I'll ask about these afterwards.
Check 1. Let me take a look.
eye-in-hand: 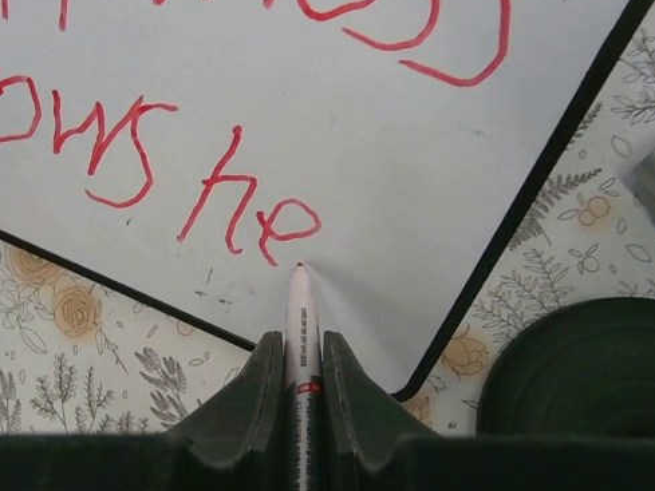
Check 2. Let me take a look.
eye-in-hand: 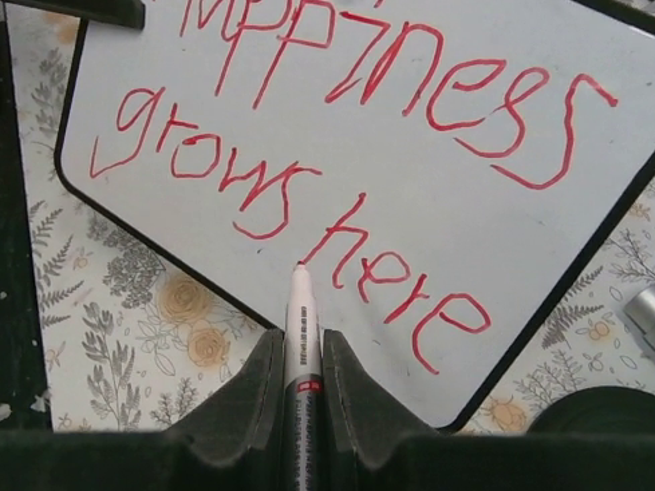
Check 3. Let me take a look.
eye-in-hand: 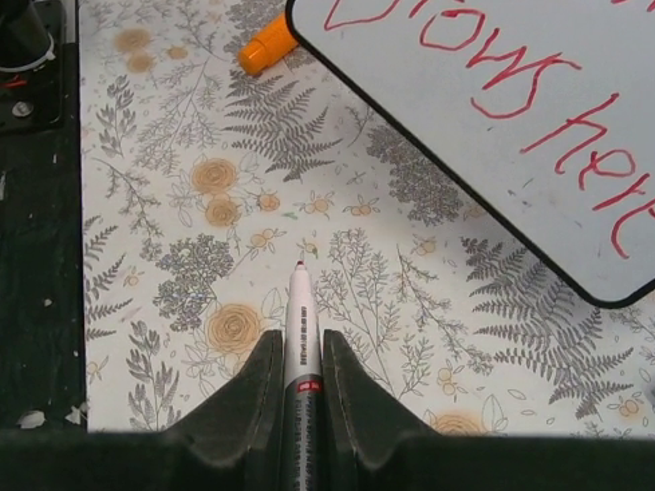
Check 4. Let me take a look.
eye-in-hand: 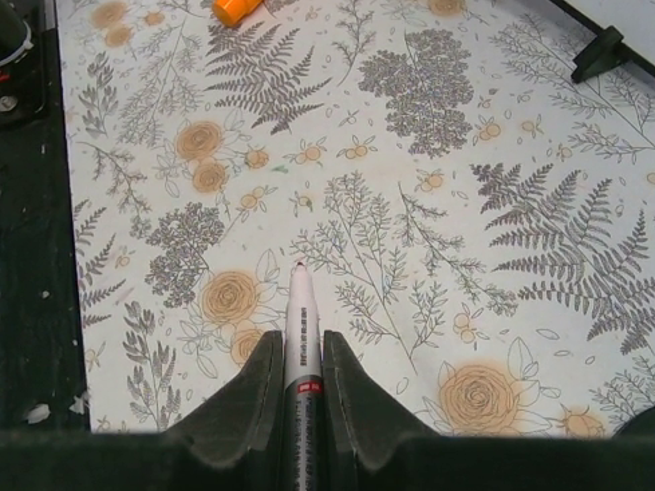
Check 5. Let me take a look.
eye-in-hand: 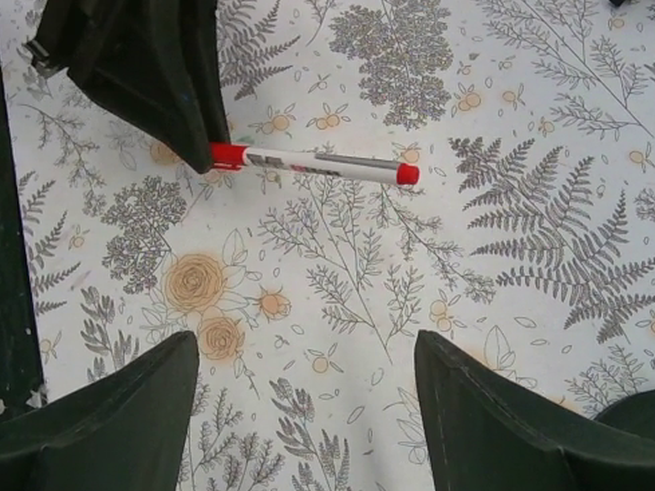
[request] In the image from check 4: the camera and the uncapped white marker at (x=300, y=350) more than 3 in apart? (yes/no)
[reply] yes
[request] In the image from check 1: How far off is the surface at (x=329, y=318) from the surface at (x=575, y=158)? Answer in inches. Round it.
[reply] about 5 in
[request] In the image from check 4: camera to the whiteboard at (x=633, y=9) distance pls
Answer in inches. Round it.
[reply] about 15 in
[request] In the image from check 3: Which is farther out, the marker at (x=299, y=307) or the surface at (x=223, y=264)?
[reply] the surface at (x=223, y=264)
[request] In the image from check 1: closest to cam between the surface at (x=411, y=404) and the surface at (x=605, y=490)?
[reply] the surface at (x=605, y=490)
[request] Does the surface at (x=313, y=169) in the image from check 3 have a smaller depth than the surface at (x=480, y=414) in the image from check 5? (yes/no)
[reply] no
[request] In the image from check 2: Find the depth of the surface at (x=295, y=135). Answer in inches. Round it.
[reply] about 11 in
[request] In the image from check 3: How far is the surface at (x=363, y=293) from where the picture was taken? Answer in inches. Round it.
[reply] about 16 in
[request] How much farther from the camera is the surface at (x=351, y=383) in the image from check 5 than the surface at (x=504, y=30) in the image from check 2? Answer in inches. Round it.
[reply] 3 in
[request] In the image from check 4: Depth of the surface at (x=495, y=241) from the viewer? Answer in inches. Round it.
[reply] about 14 in
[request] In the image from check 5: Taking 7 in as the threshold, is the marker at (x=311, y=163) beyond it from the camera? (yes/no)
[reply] yes
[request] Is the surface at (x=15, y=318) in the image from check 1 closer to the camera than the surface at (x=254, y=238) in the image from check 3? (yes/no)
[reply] yes
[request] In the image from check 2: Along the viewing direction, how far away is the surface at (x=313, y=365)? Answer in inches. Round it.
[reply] about 5 in
